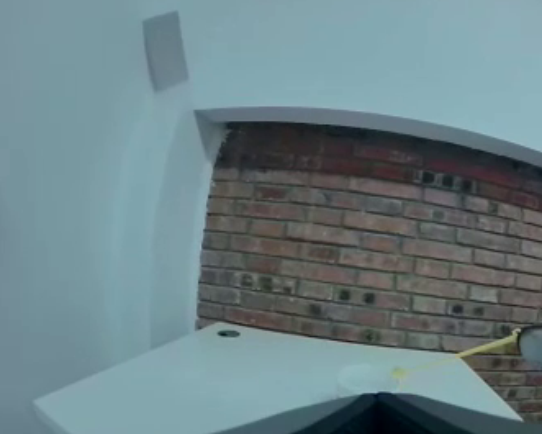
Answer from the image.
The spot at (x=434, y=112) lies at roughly 0.562 m from the camera.
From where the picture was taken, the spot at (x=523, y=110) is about 0.471 m away.
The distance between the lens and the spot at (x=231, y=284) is 0.802 m.
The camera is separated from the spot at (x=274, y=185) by 0.820 m.
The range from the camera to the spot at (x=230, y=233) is 0.838 m.
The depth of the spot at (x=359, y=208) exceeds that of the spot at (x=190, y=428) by 0.444 m.
